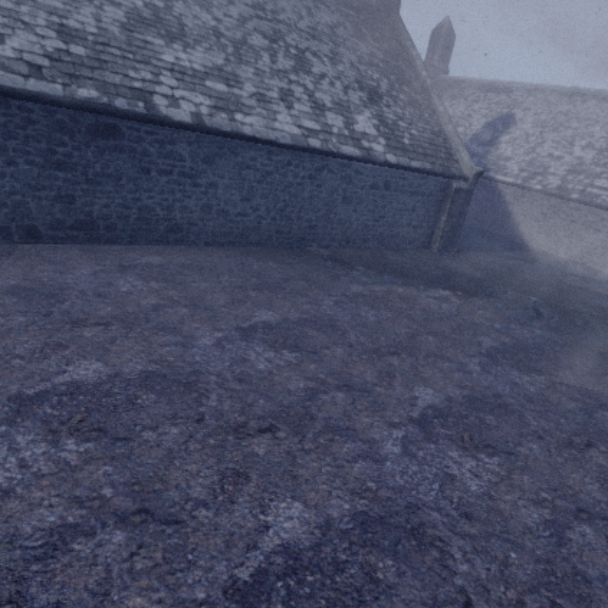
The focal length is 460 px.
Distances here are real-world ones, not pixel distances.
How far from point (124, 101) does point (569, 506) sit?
34.2 feet

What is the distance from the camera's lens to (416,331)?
925cm

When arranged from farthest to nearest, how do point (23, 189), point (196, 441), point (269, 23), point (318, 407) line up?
1. point (269, 23)
2. point (23, 189)
3. point (318, 407)
4. point (196, 441)

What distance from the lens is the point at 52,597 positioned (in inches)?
135

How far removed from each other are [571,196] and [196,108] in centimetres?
1914

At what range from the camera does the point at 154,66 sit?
10.6 meters

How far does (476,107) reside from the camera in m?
30.1

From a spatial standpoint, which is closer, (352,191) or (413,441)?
(413,441)

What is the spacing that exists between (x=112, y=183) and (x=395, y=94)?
10.6 metres

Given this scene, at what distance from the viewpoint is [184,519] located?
4.19 m

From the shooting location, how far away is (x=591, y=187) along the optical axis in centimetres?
2140

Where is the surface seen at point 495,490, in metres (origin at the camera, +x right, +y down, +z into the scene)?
(2.23, 2.16, 5.12)

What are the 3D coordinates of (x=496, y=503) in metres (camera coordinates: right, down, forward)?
(2.16, 2.22, 4.92)

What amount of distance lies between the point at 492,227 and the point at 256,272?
19128mm

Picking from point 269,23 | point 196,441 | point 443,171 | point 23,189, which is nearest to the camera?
point 196,441

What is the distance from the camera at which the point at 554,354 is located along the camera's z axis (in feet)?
31.0

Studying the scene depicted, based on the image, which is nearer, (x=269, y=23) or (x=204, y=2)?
(x=204, y=2)

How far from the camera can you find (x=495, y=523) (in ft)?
15.2

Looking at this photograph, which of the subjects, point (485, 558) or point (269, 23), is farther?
point (269, 23)

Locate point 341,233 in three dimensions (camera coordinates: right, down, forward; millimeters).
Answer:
(1246, -2233, 14485)

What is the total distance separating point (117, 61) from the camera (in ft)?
33.2

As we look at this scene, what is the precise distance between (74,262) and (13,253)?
103 centimetres

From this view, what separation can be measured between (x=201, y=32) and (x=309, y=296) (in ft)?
24.4
